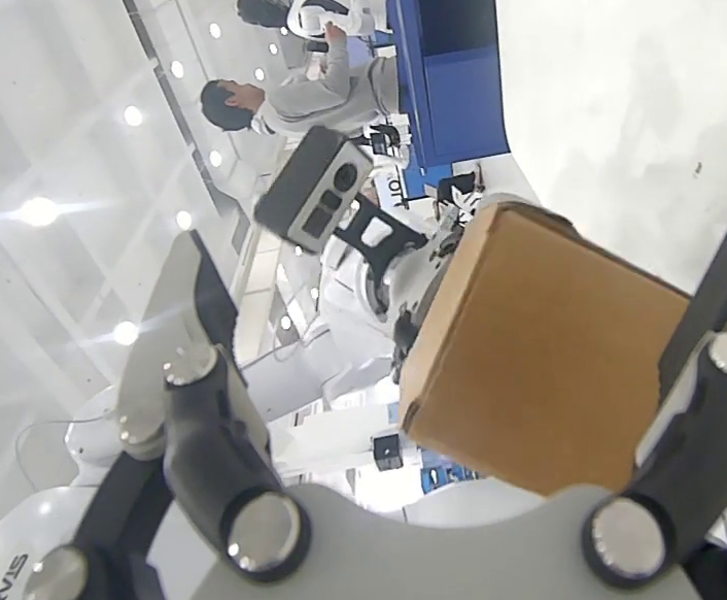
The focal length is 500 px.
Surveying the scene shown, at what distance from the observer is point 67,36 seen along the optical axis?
4.614 metres

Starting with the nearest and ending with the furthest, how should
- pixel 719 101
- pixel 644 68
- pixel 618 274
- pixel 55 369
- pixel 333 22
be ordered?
pixel 618 274 < pixel 719 101 < pixel 644 68 < pixel 333 22 < pixel 55 369

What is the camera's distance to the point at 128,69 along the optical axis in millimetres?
5299

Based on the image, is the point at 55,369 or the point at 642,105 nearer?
the point at 642,105

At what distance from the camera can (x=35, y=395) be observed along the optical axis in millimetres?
4282

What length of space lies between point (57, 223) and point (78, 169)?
0.570 metres

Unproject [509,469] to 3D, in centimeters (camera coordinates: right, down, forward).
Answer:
(5.0, 5.6, 17.0)

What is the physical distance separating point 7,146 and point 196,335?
5.068 metres

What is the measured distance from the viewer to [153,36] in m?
5.622

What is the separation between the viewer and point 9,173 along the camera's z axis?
163.04 inches

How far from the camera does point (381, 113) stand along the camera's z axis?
6.257 feet

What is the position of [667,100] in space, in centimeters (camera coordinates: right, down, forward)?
(18.1, -11.4, 25.1)

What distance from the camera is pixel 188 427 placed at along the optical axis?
0.079m

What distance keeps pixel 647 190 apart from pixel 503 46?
1.223ft

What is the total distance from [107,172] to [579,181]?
5.467 meters

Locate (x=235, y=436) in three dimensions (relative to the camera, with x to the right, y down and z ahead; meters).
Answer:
(-0.018, 0.020, 0.080)

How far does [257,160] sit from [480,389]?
7.201 metres

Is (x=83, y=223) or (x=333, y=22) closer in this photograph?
(x=333, y=22)

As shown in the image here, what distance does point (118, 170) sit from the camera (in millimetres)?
5167

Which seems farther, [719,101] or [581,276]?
[719,101]

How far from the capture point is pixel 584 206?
16.67 inches

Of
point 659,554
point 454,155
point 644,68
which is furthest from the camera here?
point 454,155

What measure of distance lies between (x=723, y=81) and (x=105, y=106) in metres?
5.879
